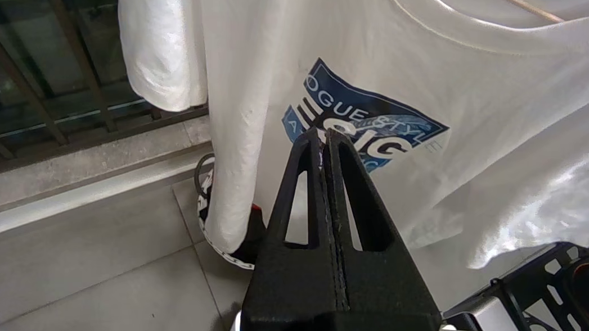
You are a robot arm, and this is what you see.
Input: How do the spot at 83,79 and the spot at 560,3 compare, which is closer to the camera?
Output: I'd say the spot at 560,3.
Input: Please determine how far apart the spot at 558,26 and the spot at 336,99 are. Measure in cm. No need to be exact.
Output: Best guess: 17 cm.
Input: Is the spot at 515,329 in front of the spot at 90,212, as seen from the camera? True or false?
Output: True.
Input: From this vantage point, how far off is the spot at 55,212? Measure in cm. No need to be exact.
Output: 97 cm.
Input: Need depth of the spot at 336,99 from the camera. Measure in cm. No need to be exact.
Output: Close to 34 cm.
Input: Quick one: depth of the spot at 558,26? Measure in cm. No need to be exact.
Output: I'd say 21 cm.
